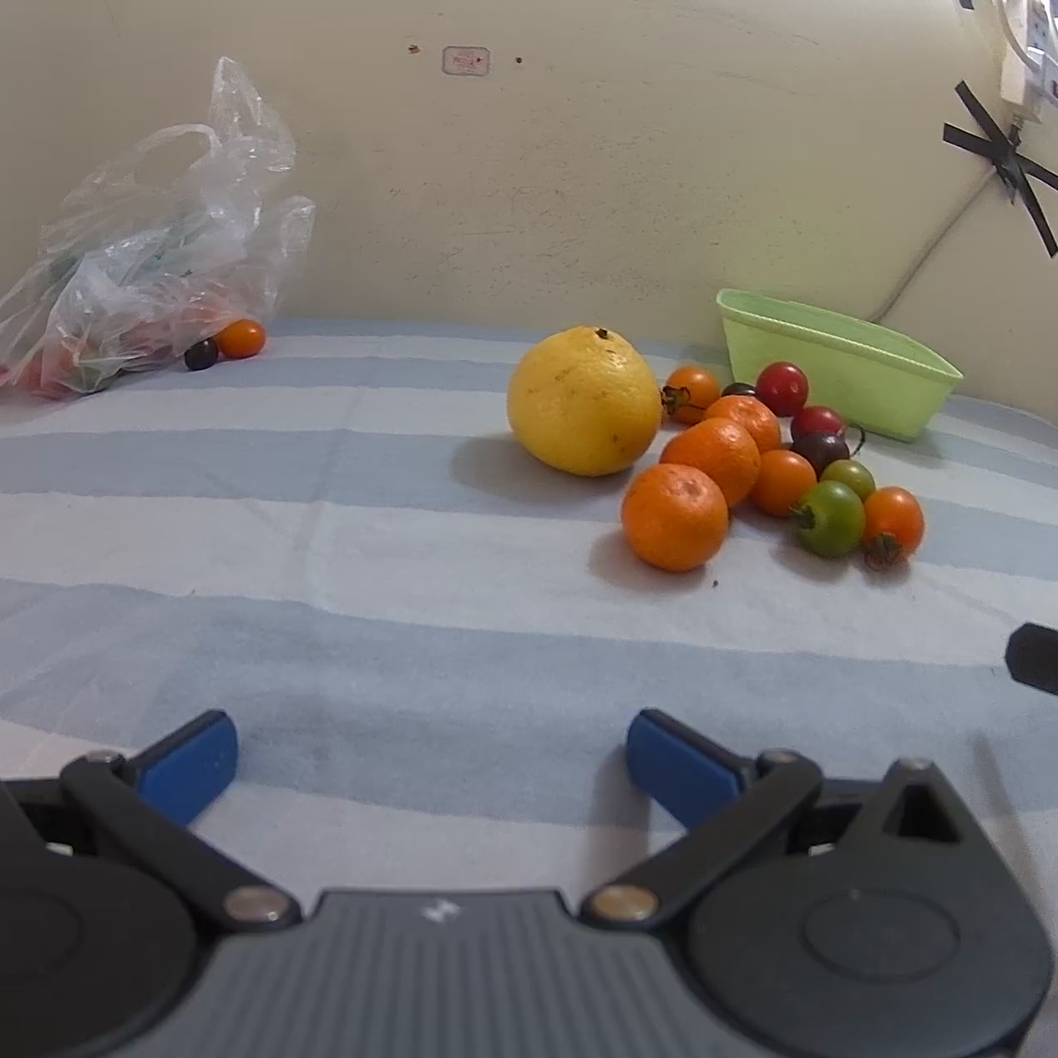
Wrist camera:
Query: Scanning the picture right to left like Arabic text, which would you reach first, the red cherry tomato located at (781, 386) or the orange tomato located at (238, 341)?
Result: The red cherry tomato
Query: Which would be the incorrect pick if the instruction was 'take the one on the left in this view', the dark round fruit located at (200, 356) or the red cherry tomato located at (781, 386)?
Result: The red cherry tomato
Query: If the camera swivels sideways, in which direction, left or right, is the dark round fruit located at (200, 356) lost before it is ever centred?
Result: Right
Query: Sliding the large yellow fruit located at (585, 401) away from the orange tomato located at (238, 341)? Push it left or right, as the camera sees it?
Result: Right
